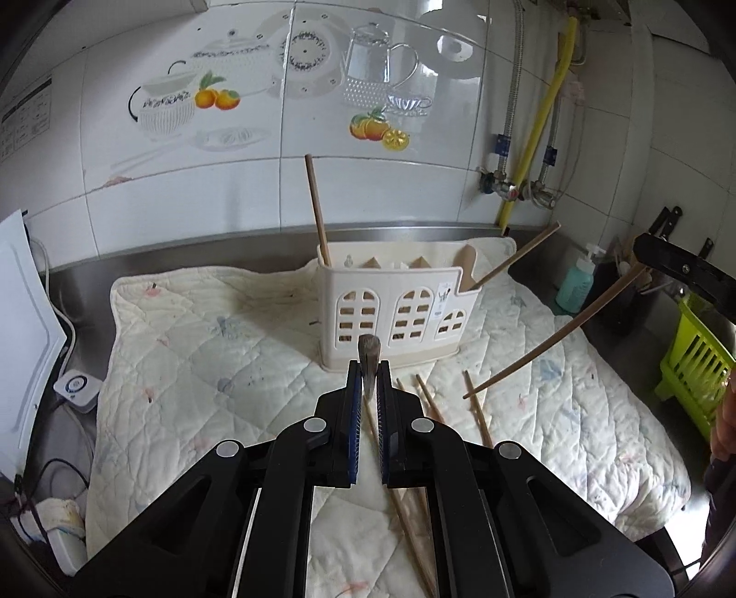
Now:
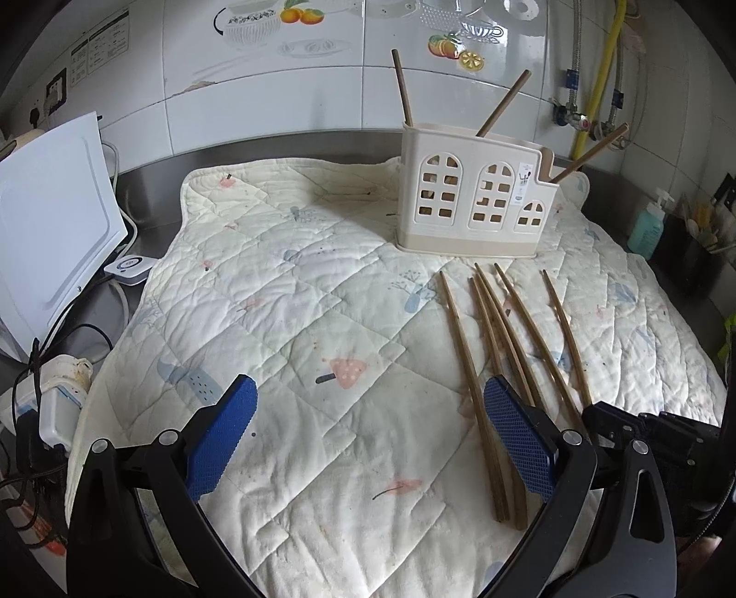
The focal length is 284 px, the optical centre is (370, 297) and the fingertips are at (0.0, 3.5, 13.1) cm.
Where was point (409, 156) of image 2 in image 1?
[325, 293]
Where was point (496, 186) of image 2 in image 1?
[414, 308]
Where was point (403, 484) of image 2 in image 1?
[354, 585]
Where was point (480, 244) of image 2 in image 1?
[401, 356]
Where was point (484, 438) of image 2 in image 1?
[412, 546]
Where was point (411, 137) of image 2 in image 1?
[326, 276]
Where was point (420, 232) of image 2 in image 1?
[342, 356]
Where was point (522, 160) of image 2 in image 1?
[442, 280]
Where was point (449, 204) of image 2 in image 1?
[368, 331]
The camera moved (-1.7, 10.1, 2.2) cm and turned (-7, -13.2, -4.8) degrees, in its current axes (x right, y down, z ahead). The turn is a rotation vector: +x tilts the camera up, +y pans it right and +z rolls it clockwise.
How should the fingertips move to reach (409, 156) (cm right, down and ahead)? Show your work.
Same point in image 1: (325, 293)
Lens distortion: too large to triangulate
Depth by eye ≈ 25.7 cm
Right of the camera ≈ 3.9 cm
Down from the camera ≈ -14.1 cm
Offset = (right, down, depth) - fingertips = (3.9, -14.1, 25.7) - (0.0, 3.5, 13.1) = (3.9, -17.6, 12.6) cm
Between the fingers? no
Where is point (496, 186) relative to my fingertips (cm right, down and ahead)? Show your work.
Same point in image 1: (414, 308)
Lens distortion: too large to triangulate
Depth by eye ≈ 26.6 cm
Right of the camera ≈ 13.5 cm
Down from the camera ≈ -11.9 cm
Offset = (right, down, depth) - fingertips = (13.5, -11.9, 26.6) - (0.0, 3.5, 13.1) = (13.5, -15.4, 13.5) cm
Between the fingers? no
